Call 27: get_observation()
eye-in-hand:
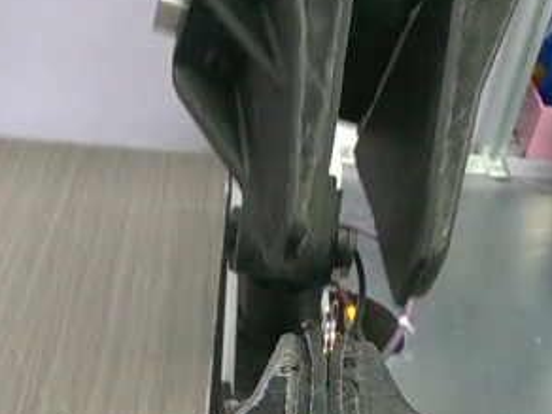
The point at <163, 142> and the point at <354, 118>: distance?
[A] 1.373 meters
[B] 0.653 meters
[B] 0.653 meters
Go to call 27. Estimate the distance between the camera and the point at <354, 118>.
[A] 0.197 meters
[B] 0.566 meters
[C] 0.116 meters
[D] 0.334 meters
[A] 0.197 meters
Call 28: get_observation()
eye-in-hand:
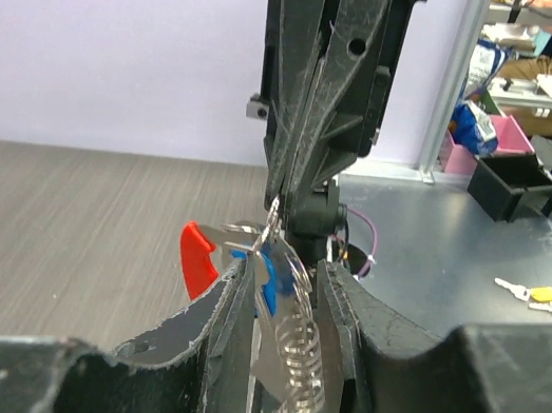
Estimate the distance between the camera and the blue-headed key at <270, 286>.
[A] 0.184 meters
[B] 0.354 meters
[A] 0.184 meters
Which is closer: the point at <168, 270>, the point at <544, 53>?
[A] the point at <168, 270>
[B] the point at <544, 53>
[A] the point at <168, 270>
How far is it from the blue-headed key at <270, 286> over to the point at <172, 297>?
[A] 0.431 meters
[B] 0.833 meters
[A] 0.431 meters
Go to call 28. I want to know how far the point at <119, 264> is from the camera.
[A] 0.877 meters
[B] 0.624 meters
[B] 0.624 meters
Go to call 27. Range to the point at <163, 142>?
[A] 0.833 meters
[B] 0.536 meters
[A] 0.833 meters
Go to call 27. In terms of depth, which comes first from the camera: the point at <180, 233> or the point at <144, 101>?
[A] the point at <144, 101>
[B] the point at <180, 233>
[B] the point at <180, 233>
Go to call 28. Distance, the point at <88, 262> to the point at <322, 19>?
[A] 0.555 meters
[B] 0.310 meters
[A] 0.555 meters
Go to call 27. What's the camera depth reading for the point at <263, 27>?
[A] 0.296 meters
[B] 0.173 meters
[B] 0.173 meters
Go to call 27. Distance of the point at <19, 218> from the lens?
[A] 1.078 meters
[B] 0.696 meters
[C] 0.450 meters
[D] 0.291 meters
[B] 0.696 meters
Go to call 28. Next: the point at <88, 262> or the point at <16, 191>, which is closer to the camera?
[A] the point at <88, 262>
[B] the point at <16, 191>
[A] the point at <88, 262>
